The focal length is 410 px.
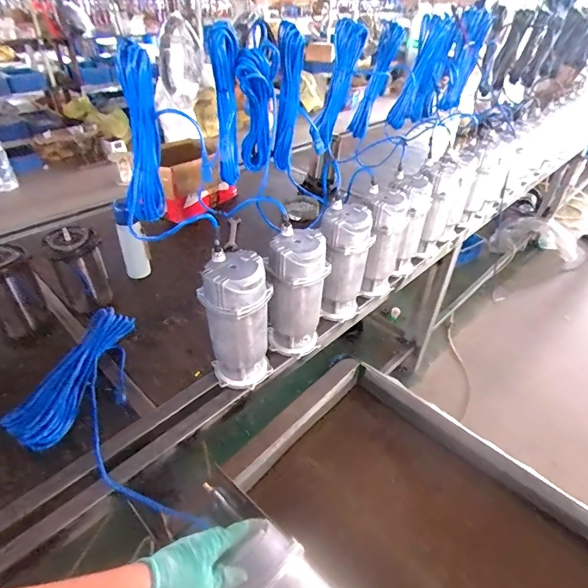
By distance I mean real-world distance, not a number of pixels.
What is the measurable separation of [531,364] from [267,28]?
7.236 ft

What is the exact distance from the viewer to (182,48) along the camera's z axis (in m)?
0.860

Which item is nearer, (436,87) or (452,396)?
(436,87)

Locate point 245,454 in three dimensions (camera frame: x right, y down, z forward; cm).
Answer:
(-9.9, 32.5, 82.6)

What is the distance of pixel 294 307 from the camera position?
35.72 inches

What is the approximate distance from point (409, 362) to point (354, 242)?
1326 millimetres

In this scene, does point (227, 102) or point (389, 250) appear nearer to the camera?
point (227, 102)

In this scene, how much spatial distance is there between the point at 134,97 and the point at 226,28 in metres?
0.258

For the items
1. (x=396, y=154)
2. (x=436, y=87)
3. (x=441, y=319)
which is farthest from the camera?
(x=441, y=319)

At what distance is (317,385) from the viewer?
3.143ft

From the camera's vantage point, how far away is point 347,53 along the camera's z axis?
3.899 ft

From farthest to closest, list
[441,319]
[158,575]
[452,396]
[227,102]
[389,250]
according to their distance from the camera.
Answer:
[441,319] > [452,396] > [389,250] > [227,102] > [158,575]

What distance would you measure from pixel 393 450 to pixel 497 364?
155.7cm

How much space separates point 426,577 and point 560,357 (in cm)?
190.2

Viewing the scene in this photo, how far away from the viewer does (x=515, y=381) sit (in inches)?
88.89

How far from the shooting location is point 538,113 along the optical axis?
1857mm

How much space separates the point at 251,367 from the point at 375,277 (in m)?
0.467

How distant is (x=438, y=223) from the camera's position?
1.366 m

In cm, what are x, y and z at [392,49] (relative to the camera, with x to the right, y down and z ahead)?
(32.7, -80.9, 134.8)

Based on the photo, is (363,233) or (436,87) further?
(436,87)

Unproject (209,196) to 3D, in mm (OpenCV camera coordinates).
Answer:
(-334, -388, 1621)

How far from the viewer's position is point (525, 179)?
195.5 cm

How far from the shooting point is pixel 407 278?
4.451ft
